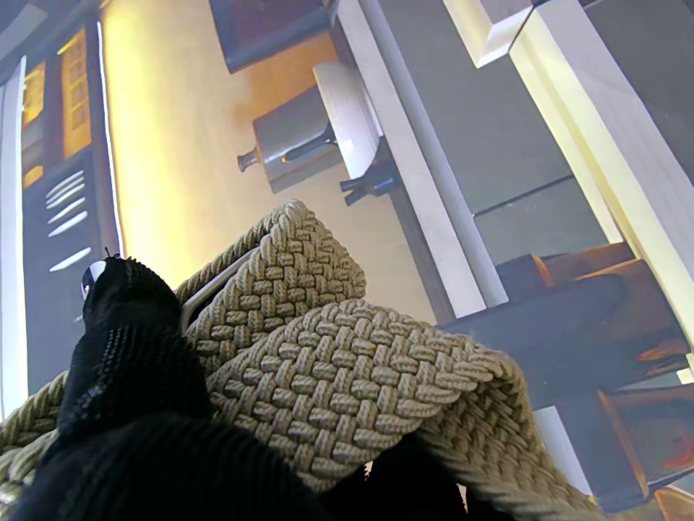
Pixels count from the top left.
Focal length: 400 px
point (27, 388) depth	20.0 inches
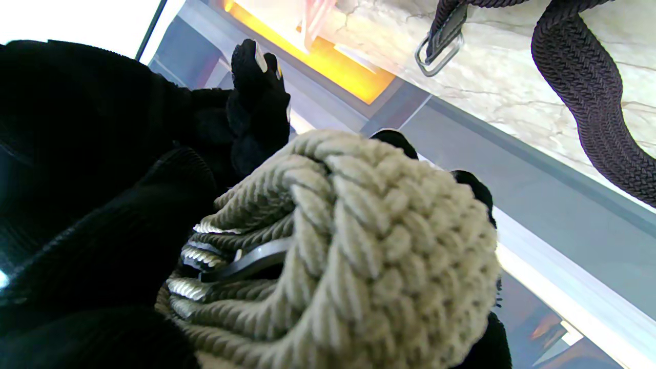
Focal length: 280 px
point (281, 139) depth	5.7 inches
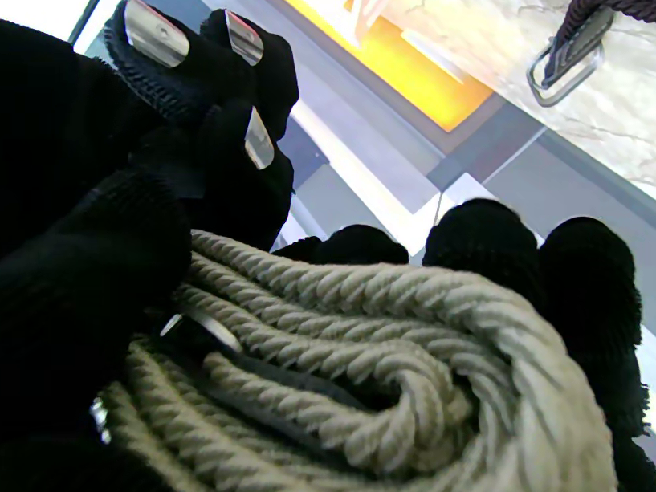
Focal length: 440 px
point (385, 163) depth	19.7 inches
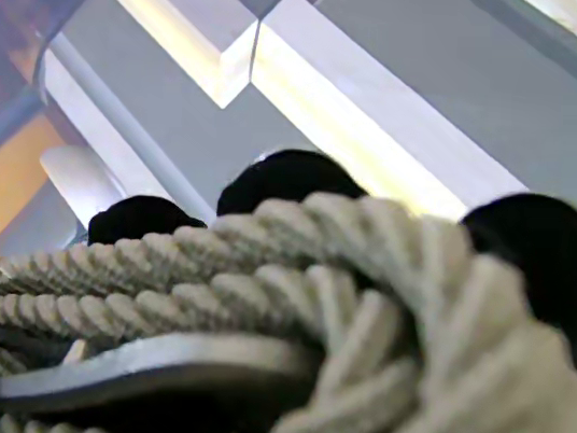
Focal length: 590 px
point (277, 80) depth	17.7 inches
